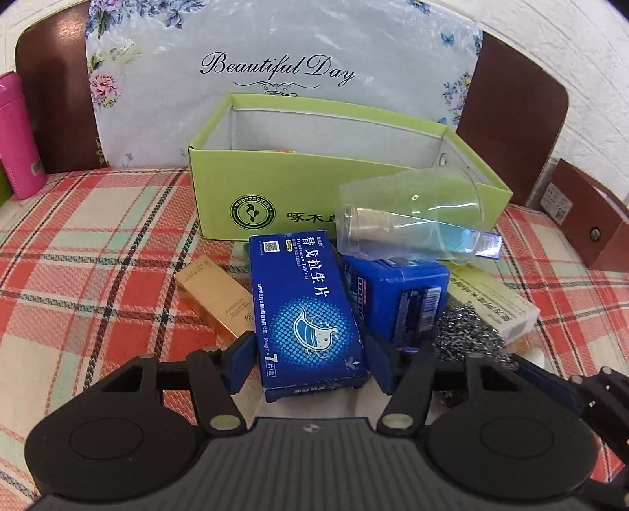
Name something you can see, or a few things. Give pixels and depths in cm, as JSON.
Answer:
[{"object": "checked table", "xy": [99, 252], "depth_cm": 21.8}, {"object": "blue pill box", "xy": [307, 311], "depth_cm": 16.1}, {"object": "green box", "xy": [276, 197], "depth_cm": 21.6}]

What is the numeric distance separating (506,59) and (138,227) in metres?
0.483

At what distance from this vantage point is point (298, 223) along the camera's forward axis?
236mm

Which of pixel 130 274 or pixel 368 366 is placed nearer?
pixel 368 366

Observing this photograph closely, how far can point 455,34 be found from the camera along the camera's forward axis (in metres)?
0.231

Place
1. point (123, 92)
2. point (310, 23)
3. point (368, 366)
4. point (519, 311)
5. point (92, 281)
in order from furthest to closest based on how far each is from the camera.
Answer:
point (123, 92)
point (310, 23)
point (92, 281)
point (519, 311)
point (368, 366)

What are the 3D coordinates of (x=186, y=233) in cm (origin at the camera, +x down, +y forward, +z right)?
(-3.0, 24.8, -11.2)

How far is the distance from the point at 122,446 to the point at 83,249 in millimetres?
250

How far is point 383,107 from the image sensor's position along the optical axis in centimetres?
30.7

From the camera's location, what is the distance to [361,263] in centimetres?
17.3

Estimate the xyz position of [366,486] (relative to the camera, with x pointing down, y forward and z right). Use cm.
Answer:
(4.0, 4.1, 1.0)

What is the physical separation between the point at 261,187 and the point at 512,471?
212 mm

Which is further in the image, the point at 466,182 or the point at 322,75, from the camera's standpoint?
the point at 322,75

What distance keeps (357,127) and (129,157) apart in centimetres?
30.4

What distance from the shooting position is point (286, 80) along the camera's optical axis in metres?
0.280

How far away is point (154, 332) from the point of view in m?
0.182

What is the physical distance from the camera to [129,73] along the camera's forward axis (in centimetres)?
23.8

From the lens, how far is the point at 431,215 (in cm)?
15.2
